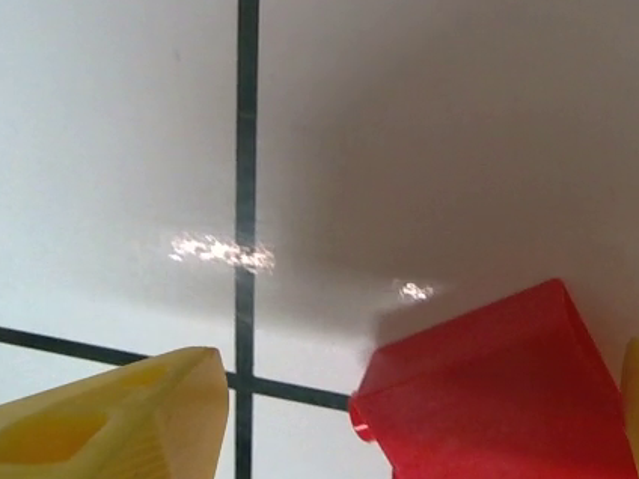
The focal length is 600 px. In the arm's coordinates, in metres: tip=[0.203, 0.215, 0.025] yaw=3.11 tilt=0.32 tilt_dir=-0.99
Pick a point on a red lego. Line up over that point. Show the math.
Red lego: at (490, 408)
Spot straight below the gripper: (428, 351)
Error right in the picture ≈ 0.011 m
Error up in the picture ≈ -0.007 m
Picture right, in the arm's axes = (cos(yaw), sin(yaw)) = (cos(3.11), sin(3.11)) = (-1.000, 0.032)
Picture up, in the arm's axes = (-sin(yaw), cos(yaw)) = (-0.032, -1.000)
Move = error right × picture right + error up × picture up = 0.011 × (-1.000, 0.032) + (-0.007) × (-0.032, -1.000) = (-0.011, 0.007) m
Goal = tip + move = (0.203, 0.215) + (-0.011, 0.007) = (0.192, 0.222) m
Distance to move = √((-0.011)² + 0.007²) = 0.013 m
Lined up before moving (within 0.02 m)? 0.013 < 0.02, so yes
